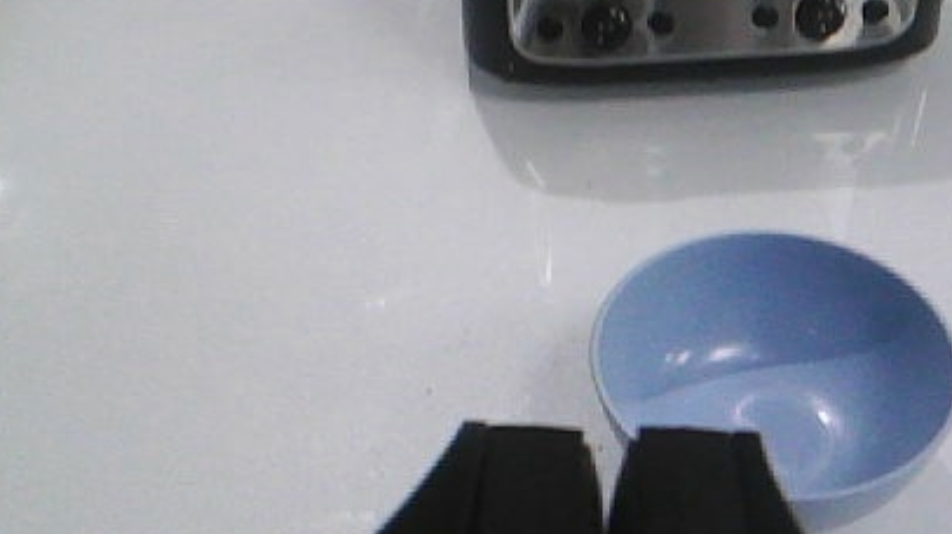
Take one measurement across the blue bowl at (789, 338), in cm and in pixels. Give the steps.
Real size: about 13.3 cm
Edges: (611, 296), (949, 422)
Apparent size = sqrt((949 - 611)^2 + (422 - 296)^2) = 361 px
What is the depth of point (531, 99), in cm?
64.2
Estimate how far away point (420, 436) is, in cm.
46.5
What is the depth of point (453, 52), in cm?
68.0
